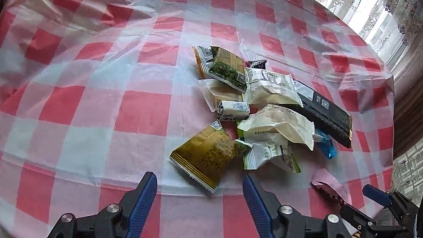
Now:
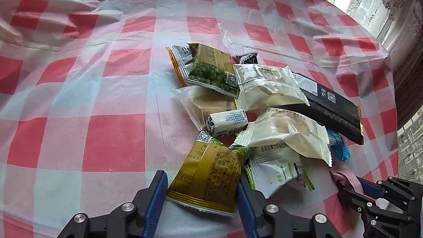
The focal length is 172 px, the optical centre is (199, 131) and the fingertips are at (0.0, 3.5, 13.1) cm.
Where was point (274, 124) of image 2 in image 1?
[269, 116]
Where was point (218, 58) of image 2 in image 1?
[232, 60]
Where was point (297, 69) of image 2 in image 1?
[300, 78]
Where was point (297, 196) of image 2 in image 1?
[283, 175]
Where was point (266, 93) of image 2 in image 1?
[267, 92]
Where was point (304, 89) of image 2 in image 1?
[301, 94]
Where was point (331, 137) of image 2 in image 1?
[319, 134]
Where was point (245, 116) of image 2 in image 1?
[248, 107]
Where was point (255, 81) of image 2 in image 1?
[260, 82]
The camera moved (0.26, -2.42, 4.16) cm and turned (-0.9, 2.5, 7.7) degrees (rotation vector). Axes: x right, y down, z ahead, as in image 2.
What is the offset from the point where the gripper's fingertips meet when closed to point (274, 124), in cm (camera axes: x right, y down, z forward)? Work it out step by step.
Same point in image 1: (269, 116)
Lens distortion: too large to triangulate
Depth ≈ 12.9 cm
Right of the camera ≈ 6.1 cm
Down from the camera ≈ -0.5 cm
From the fingertips = (right, down, depth) − fingertips = (6.1, -0.5, 12.9) − (0.0, 3.5, 13.1) = (6.1, -4.0, -0.2) cm
Is that point where the fingertips would close? no
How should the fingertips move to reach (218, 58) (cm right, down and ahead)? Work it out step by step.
Same point in image 1: (232, 60)
Lens distortion: small
Corrected for the turn = (232, 60) rotated by (0.9, -2.5, -7.7) degrees = (215, 54)
Shift in y = 54 − 58 = -4 px, too small to triangulate
Depth ≈ 15.9 cm
Right of the camera ≈ 1.9 cm
Down from the camera ≈ -7.2 cm
From the fingertips = (right, down, depth) − fingertips = (1.9, -7.2, 15.9) − (0.0, 3.5, 13.1) = (1.9, -10.7, 2.8) cm
Is that point where the fingertips would close? no
